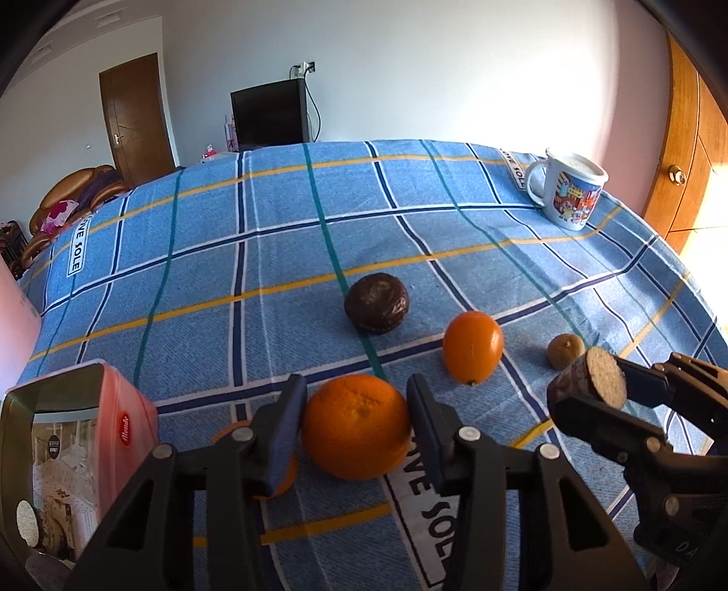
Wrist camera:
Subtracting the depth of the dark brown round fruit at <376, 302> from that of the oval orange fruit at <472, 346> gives -3.1 centimeters.
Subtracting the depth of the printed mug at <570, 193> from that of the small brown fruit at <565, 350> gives -12.0 centimeters.
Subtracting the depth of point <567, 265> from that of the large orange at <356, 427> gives -13.1 centimeters.
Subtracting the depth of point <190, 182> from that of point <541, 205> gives 6.7 centimeters.
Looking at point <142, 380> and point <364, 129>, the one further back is point <364, 129>.
